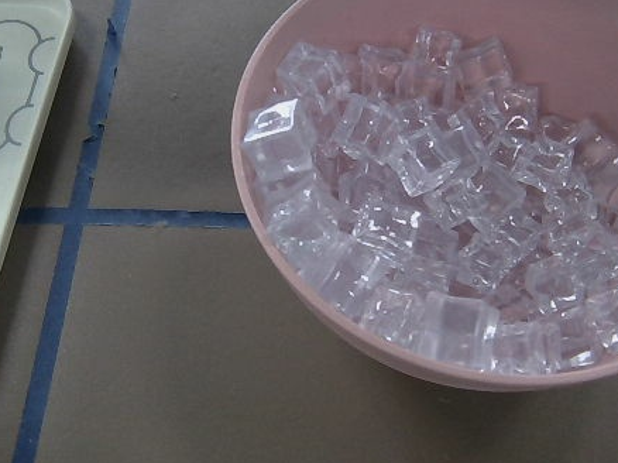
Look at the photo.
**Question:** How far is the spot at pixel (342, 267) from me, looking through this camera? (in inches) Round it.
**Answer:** It's about 10 in away.

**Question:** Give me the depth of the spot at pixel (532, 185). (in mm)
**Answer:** I'd say 296 mm.

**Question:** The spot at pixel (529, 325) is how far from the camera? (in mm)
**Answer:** It's roughly 242 mm from the lens.

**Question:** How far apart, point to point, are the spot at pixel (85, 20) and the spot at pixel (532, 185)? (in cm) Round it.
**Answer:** Straight line: 29 cm.

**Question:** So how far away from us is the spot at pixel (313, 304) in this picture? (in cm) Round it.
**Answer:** Looks like 22 cm.

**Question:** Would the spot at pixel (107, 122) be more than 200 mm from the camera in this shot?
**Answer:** yes

